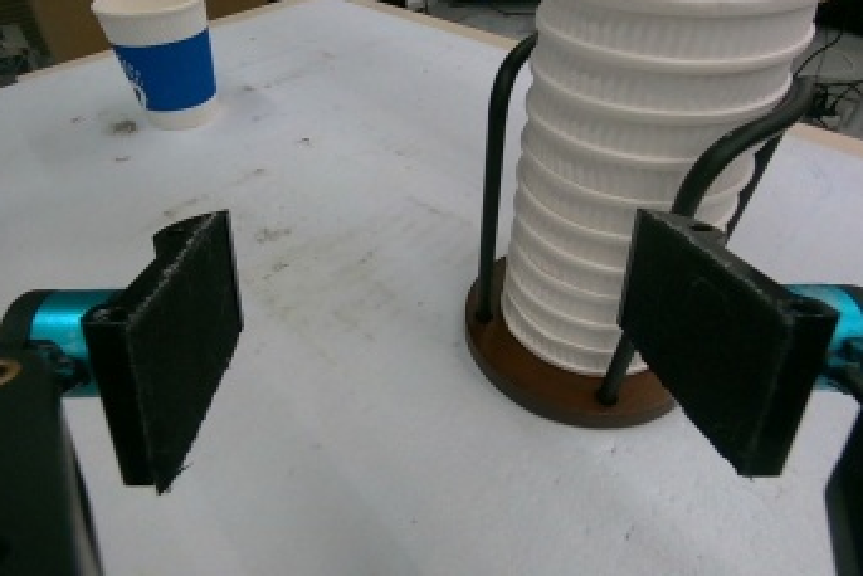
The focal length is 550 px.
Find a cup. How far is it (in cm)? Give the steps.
Position in the image: (152, 16)
Opposite edges: (121, 61), (210, 50)
Size in the image = √((210 − 121)² + (61 − 50)²) = 90 px
Real size ≈ 6.5 cm
Distance = focal length × real size ÷ size in the image = 550 × 6.5 ÷ 90 = 39.7 cm
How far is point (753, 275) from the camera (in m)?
0.079
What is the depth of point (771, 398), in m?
0.072
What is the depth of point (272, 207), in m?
0.349
